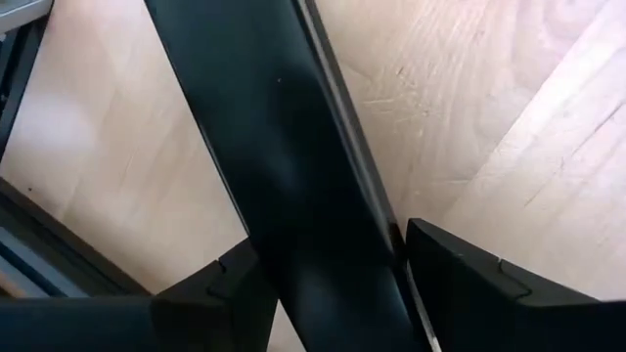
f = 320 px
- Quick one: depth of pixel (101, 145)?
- Approximately 134 mm.
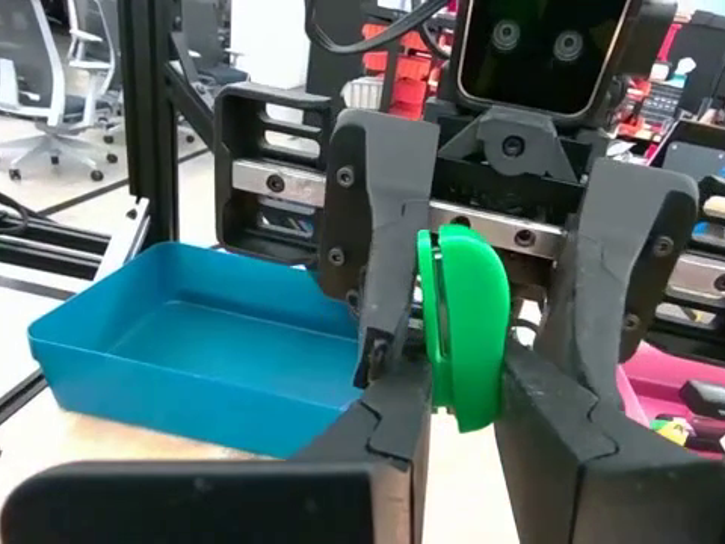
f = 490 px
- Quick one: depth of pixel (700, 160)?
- Approximately 1728 mm.
